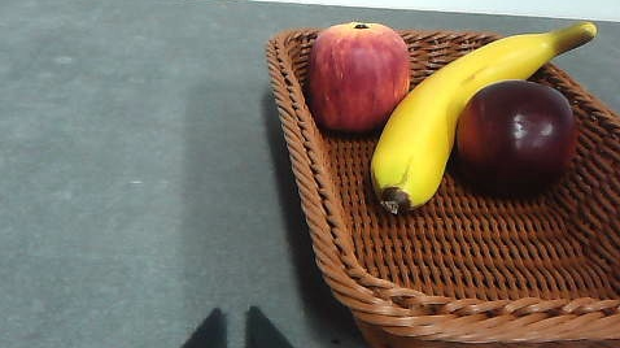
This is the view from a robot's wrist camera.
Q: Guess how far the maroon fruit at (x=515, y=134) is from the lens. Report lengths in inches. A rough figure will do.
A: ~13 in.
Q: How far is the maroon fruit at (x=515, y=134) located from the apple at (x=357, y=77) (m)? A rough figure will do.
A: ~0.10 m.
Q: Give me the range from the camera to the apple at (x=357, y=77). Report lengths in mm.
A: ~372 mm.
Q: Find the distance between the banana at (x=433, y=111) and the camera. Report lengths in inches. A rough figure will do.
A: ~14 in.
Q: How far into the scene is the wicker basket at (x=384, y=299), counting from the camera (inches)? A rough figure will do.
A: ~8 in.
